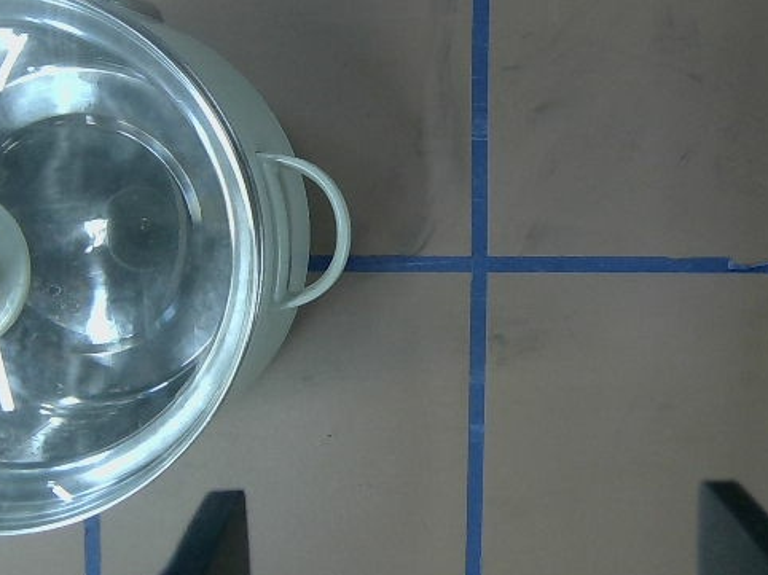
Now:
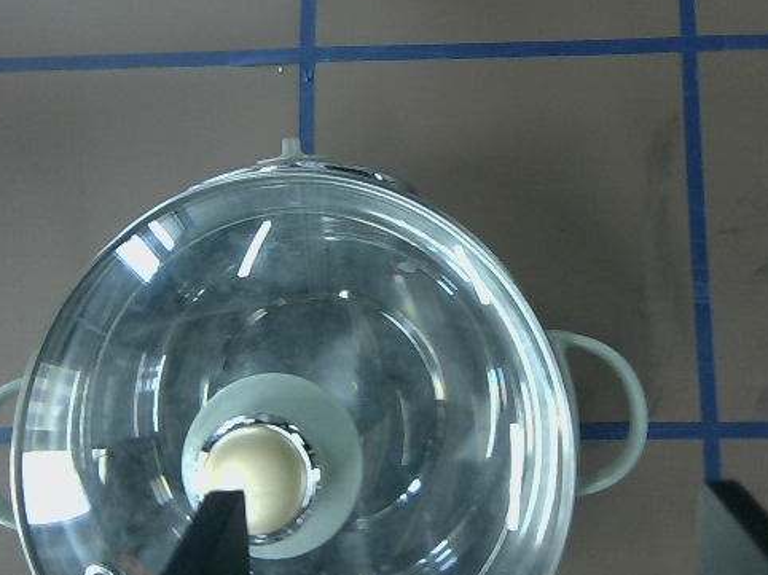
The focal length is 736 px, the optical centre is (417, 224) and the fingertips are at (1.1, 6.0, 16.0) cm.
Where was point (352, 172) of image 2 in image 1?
out of view
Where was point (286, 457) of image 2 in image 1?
out of view
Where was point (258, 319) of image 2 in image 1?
[16, 136]
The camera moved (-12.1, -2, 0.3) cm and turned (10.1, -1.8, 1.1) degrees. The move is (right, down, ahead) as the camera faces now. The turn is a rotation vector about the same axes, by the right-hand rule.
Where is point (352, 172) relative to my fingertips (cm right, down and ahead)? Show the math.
Same point in image 1: out of view, so can't triangulate
Depth ≈ 33.1 cm
Right of the camera = (x - centre x) * depth / focal length = (352 - 417) * 33.1 / 736 = -2.9 cm
Down from the camera = (y - centre y) * depth / focal length = (172 - 224) * 33.1 / 736 = -2.3 cm
From the fingertips = (right, down, depth) - fingertips = (-2.9, -2.3, 33.1) - (1.1, 6.0, 16.0) = (-4.0, -8.3, 17.1) cm
Is that point where the fingertips would close? no
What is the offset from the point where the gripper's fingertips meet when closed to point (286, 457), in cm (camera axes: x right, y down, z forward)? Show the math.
Same point in image 1: out of view, so can't triangulate
Depth ≈ 25.7 cm
Right of the camera = (x - centre x) * depth / focal length = (286 - 417) * 25.7 / 736 = -4.6 cm
Down from the camera = (y - centre y) * depth / focal length = (457 - 224) * 25.7 / 736 = 8.1 cm
From the fingertips = (right, down, depth) - fingertips = (-4.6, 8.1, 25.7) - (1.1, 6.0, 16.0) = (-5.7, 2.1, 9.7) cm
Is that point where the fingertips would close? no
